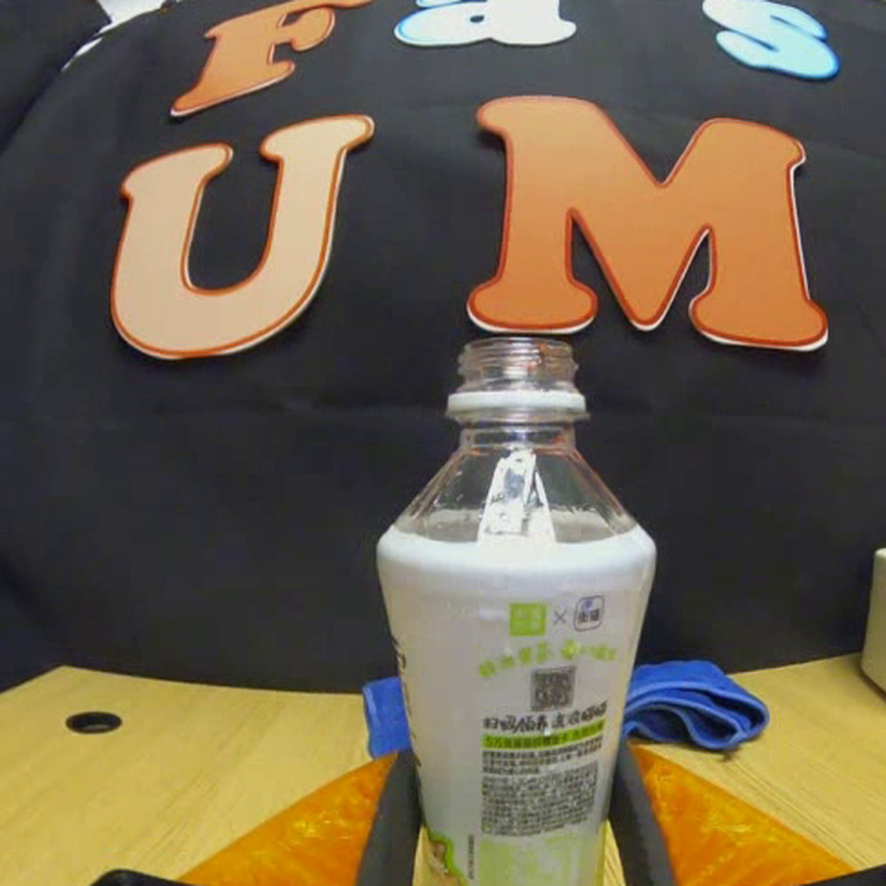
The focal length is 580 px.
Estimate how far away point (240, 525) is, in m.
0.501
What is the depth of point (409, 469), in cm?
50.0
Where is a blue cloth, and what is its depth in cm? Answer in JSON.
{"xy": [698, 708], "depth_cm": 41.0}
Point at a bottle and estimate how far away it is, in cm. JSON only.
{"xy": [512, 549], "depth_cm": 9.3}
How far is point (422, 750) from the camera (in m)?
0.109
